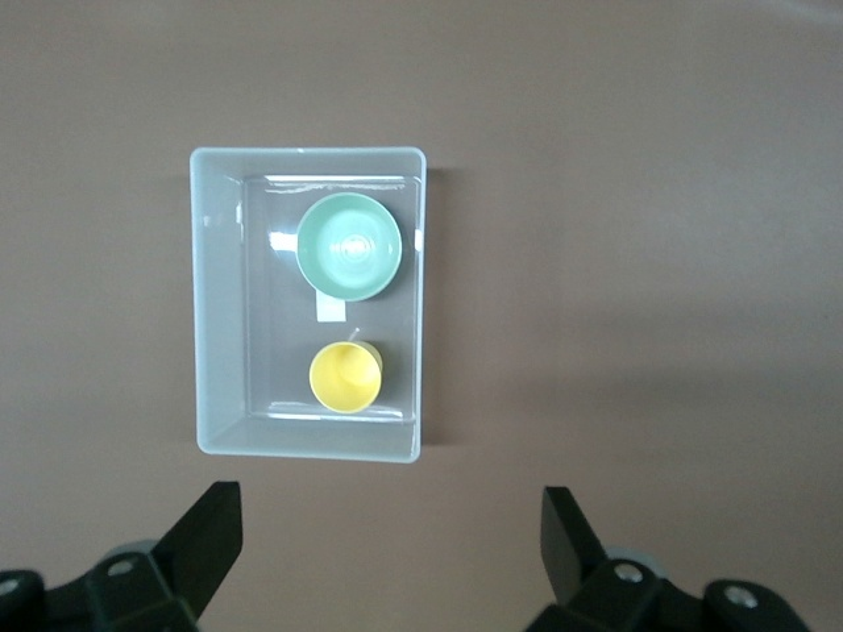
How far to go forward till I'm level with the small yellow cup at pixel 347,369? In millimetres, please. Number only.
421
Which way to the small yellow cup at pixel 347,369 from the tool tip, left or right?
left
